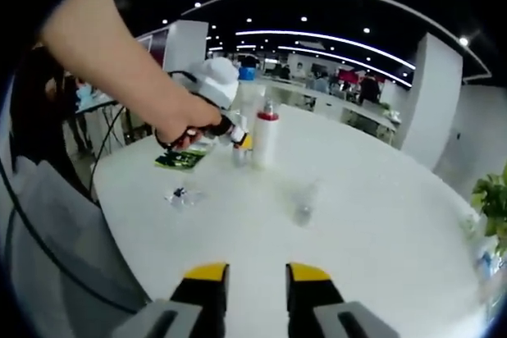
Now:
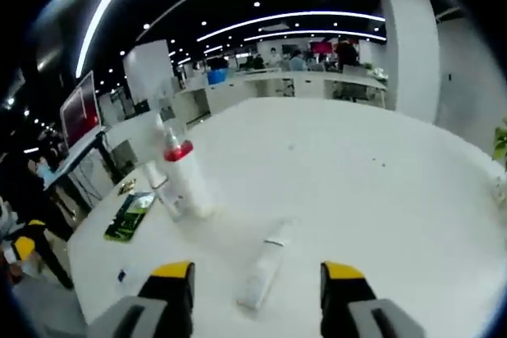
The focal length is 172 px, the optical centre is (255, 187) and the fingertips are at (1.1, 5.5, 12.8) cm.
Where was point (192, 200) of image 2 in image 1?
[264, 153]
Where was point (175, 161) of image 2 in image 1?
[269, 120]
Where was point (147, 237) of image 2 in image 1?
[205, 172]
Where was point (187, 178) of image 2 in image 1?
[269, 136]
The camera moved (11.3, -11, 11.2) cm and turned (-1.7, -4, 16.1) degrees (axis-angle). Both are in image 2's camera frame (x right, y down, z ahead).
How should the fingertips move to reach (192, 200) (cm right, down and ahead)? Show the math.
Same point in image 1: (264, 153)
Lens distortion: small
Corrected for the turn = (264, 153) rotated by (1.7, 4, -16.1) degrees = (265, 145)
Parallax in x = 265 − 192 = 73 px
Pixels from centre = 265 − 255 = 10 px
Depth = (focal length × move right − pixels from centre × move ahead) ÷ parallax = (172 × 11.3 − 10 × 11.2) ÷ 73 = (1943.6 − 112) ÷ 73 = 1831.6 ÷ 73 = 25.1 cm
Right of the camera ≈ -9.7 cm
Down from the camera ≈ 2.1 cm
Offset = (right, down, depth) − fingertips = (-9.7, 2.1, 25.1) − (1.1, 5.5, 12.8) = (-10.8, -3.4, 12.3) cm
Would the fingertips close on that exact spot? no
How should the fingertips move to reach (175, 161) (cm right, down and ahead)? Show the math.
Same point in image 1: (269, 120)
Lens distortion: too large to triangulate
Depth by eye ≈ 20.3 cm
Right of the camera ≈ -10.4 cm
Down from the camera ≈ -3.4 cm
Offset = (right, down, depth) − fingertips = (-10.4, -3.4, 20.3) − (1.1, 5.5, 12.8) = (-11.5, -8.9, 7.5) cm
Would the fingertips close on that exact spot? no
